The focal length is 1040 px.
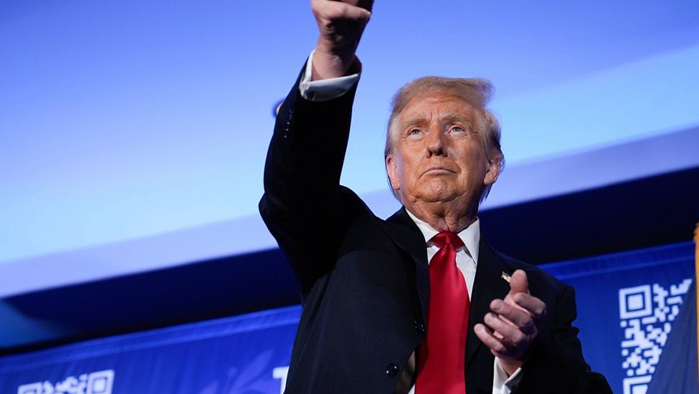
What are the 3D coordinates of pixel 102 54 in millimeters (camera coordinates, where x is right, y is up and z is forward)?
(-886, 510, 3761)

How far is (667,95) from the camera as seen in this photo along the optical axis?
3507mm

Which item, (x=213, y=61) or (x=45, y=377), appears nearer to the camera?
(x=213, y=61)

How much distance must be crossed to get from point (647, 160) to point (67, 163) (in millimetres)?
2305

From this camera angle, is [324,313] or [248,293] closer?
[324,313]

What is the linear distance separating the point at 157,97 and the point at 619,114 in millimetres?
1692

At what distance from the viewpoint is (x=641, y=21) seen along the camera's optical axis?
3311mm

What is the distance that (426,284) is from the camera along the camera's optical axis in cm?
161

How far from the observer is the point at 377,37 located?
3570 millimetres

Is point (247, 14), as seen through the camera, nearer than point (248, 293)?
Yes

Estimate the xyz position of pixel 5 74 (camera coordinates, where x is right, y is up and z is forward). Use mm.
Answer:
(-1273, 453, 3898)

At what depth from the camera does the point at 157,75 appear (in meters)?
3.81

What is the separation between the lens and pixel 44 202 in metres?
4.55

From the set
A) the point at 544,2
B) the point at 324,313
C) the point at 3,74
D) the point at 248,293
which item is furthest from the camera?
the point at 248,293

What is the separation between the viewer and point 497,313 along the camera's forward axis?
4.56 ft

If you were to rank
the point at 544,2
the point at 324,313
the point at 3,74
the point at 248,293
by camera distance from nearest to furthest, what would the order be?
the point at 324,313
the point at 544,2
the point at 3,74
the point at 248,293

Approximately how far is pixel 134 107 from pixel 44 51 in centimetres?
40

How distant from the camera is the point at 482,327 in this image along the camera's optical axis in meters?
1.40

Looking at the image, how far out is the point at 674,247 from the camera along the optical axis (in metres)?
3.78

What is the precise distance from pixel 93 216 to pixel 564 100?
215 centimetres

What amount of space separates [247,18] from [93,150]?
3.40ft

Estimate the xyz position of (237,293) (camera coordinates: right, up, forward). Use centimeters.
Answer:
(-52, -45, 492)

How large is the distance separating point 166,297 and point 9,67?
1515 millimetres
